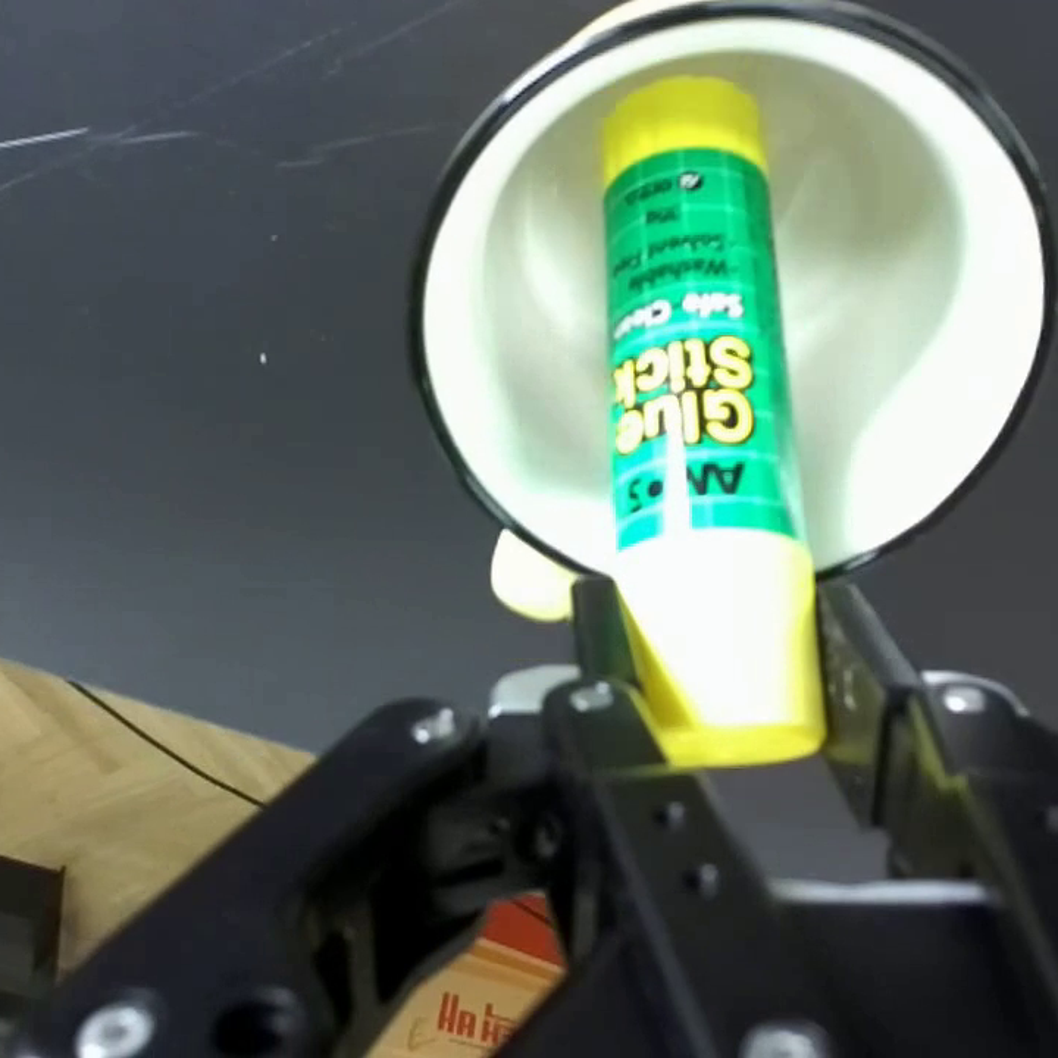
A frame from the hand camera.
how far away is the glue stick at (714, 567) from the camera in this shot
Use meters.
Depth: 0.158 meters.
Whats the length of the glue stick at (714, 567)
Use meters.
About 0.113 meters.
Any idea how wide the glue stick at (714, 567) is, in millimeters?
About 28 millimeters across.
